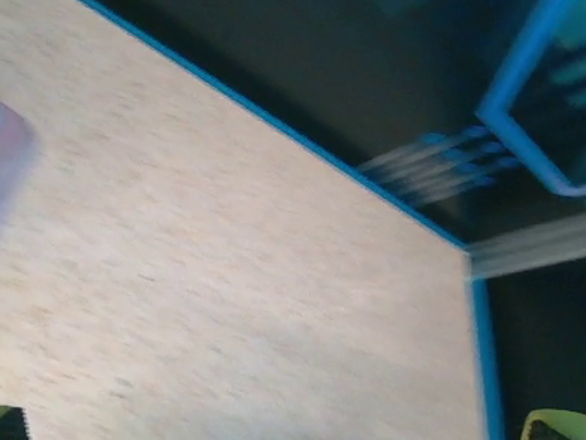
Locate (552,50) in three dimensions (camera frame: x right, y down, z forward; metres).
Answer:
(0.218, -0.143, 0.500)

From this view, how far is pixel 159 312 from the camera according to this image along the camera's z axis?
383 millimetres

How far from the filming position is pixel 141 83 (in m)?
0.43

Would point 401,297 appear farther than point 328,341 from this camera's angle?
Yes

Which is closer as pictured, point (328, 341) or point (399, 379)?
point (328, 341)

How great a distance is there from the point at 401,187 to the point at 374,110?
156 millimetres

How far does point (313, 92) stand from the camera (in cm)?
55.0

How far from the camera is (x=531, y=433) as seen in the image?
0.300 feet

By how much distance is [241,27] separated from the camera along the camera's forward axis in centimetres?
47.7

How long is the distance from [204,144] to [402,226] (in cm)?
30.7

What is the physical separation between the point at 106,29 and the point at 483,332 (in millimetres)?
620

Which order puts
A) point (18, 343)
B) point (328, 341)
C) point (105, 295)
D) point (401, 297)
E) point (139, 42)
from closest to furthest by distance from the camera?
1. point (18, 343)
2. point (105, 295)
3. point (139, 42)
4. point (328, 341)
5. point (401, 297)

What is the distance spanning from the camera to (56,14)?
1.271 ft

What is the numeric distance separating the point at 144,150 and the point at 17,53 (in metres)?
0.10

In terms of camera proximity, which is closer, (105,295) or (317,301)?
(105,295)

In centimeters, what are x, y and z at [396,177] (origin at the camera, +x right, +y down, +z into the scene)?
(12.0, -4.9, 68.5)

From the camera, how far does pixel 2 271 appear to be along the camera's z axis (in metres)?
0.31

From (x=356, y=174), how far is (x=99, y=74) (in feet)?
1.10

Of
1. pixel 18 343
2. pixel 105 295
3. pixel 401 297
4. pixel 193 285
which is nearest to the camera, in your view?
pixel 18 343

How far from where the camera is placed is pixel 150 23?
0.46 metres

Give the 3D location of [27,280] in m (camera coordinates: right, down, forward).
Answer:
(-0.150, 0.034, 0.320)

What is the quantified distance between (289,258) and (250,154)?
9.6 centimetres

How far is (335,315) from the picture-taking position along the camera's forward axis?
1.756 feet
